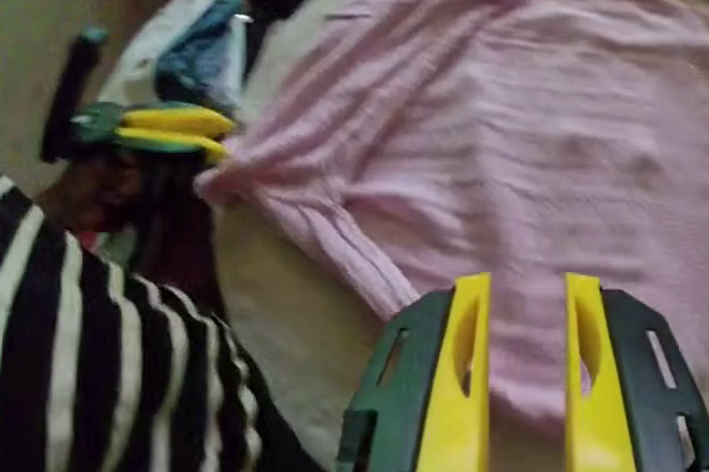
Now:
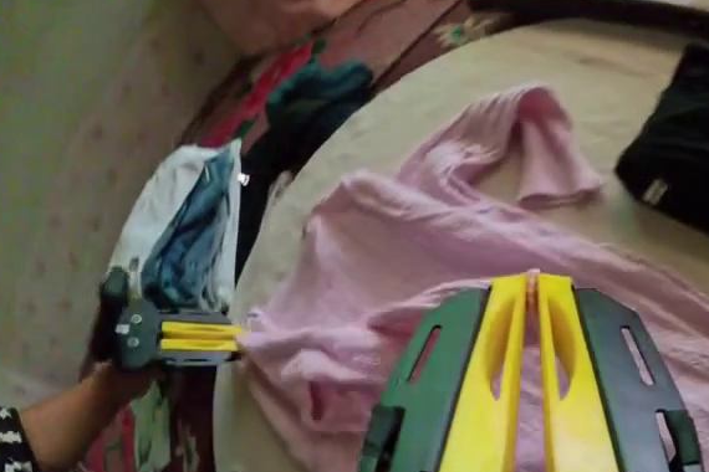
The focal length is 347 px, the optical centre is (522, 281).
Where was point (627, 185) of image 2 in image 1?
out of view
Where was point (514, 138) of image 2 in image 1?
out of view
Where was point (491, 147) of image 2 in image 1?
out of view
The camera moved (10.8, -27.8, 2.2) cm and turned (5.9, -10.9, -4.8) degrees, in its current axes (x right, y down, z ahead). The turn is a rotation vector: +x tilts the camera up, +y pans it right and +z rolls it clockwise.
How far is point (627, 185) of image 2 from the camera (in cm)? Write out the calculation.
In image 1: out of view, so can't triangulate
Depth ~ 30.2 cm
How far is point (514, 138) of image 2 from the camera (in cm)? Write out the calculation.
In image 1: out of view, so can't triangulate
Depth ~ 37.1 cm
